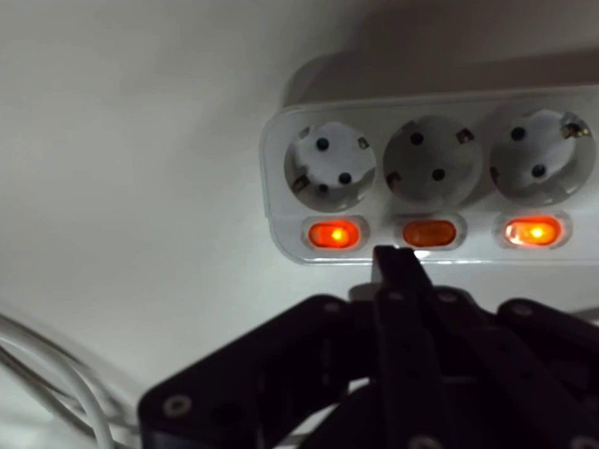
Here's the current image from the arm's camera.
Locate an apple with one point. I don't see the apple anywhere in the frame.
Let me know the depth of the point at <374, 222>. Looking through the camera, the point at <374, 222> is about 200 millimeters away.
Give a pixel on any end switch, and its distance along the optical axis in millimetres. <333, 235>, 204 millimeters
